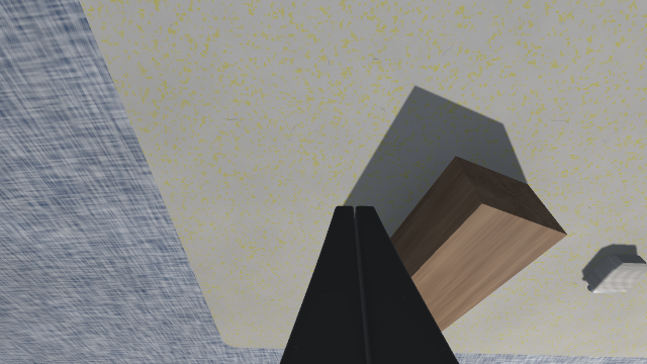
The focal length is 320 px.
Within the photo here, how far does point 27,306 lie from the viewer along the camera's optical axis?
30.6 cm

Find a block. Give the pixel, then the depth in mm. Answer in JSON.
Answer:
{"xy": [471, 238], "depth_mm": 168}

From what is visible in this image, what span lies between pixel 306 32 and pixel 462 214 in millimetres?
119

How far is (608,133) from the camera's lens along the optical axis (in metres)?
0.175

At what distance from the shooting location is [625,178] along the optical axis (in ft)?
0.633

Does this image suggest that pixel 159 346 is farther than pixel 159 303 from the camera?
Yes

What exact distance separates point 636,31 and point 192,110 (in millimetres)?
218

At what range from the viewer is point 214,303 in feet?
0.956

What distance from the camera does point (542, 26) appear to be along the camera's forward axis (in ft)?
0.470

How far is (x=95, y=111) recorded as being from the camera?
0.580 ft

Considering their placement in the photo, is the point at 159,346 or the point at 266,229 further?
the point at 159,346

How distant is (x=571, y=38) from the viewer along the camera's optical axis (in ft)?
0.479

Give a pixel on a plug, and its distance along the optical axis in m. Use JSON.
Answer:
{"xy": [616, 273], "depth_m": 0.231}

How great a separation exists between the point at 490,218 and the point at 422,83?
0.077 metres

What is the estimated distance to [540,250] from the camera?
172mm

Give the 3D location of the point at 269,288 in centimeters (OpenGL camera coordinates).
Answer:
(-4.7, -9.3, -27.4)

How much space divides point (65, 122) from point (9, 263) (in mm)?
174

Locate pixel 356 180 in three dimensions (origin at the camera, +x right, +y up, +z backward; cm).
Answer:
(2.1, 0.1, -20.0)

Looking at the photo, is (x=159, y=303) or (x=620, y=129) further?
(x=159, y=303)
